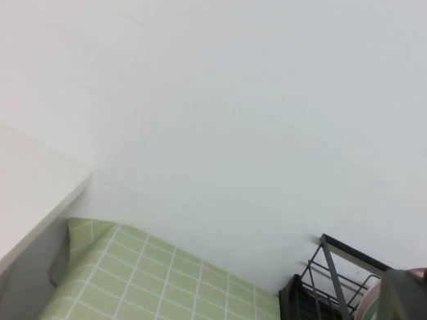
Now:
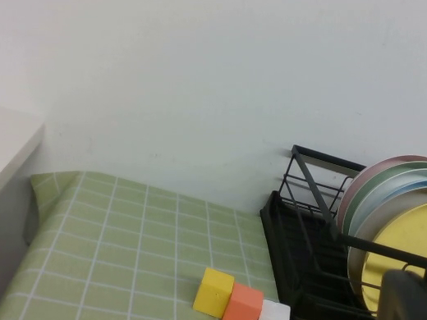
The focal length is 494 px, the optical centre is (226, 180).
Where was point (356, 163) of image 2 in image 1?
[383, 263]
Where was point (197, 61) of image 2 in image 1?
[245, 140]
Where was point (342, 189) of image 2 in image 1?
[364, 286]
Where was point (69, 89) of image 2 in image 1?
[122, 145]
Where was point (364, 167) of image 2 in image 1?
[389, 268]
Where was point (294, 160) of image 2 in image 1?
[321, 248]
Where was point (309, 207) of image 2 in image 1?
[328, 297]
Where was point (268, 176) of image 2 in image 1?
[292, 259]
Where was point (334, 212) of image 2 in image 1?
[353, 308]
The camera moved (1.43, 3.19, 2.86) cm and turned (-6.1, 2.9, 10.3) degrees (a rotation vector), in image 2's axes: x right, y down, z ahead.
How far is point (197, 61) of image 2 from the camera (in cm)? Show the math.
Same point in image 1: (245, 140)
Lens distortion: small
With the camera's turn undone = (245, 140) rotated by (6.1, -2.9, -10.3) degrees = (208, 86)
Parallax in y = 86 - 61 = 25 px
Pixels from centre = 86 - 180 = -94 px
Depth = (focal length × move down - pixels from centre × move ahead) / parallax = (494 × 3.19 - (-94) × 2.86) / 25 = (1575.86 - (-268.84)) / 25 = 1844.7 / 25 = 73.8 cm
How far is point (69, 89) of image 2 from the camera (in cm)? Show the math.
Same point in image 1: (122, 145)
Lens distortion: small
With the camera's turn undone = (122, 145) rotated by (6.1, -2.9, -10.3) degrees = (85, 113)
Parallax in y = 113 - 89 = 24 px
Pixels from centre = 113 - 180 = -67 px
Depth = (focal length × move down - pixels from centre × move ahead) / parallax = (494 × 3.19 - (-67) × 2.86) / 24 = (1575.86 - (-191.62)) / 24 = 1767.48 / 24 = 73.6 cm
